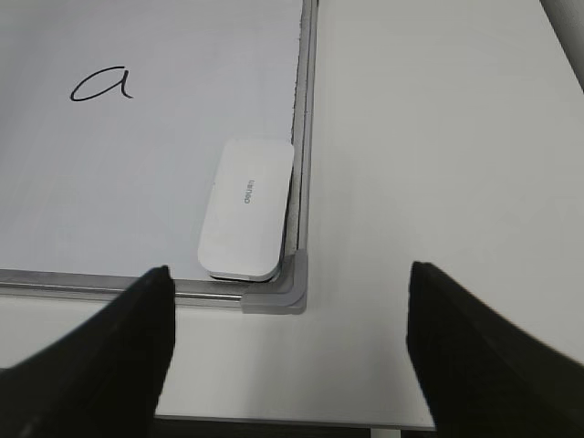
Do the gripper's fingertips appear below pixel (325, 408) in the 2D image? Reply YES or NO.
NO
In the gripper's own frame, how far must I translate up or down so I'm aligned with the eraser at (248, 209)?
down 7.3cm
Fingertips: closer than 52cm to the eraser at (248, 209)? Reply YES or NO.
YES
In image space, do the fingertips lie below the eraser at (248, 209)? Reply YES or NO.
YES
